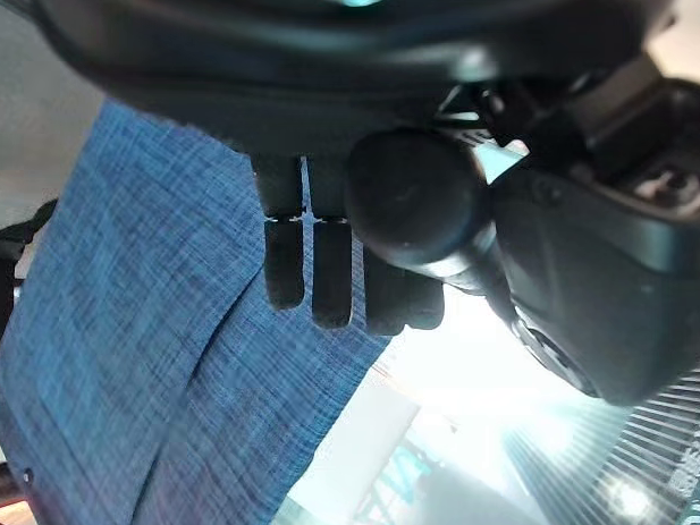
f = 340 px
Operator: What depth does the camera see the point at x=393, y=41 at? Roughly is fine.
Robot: 5 centimeters
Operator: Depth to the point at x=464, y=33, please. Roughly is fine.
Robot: 5 centimeters
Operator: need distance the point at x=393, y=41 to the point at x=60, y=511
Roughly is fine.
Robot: 50 centimeters
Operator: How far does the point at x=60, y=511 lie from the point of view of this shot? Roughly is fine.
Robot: 34 centimeters
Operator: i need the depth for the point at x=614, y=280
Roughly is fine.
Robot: 6 centimeters
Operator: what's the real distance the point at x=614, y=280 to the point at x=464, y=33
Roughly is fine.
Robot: 5 centimeters
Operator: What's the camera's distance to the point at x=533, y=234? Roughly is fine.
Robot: 7 centimeters
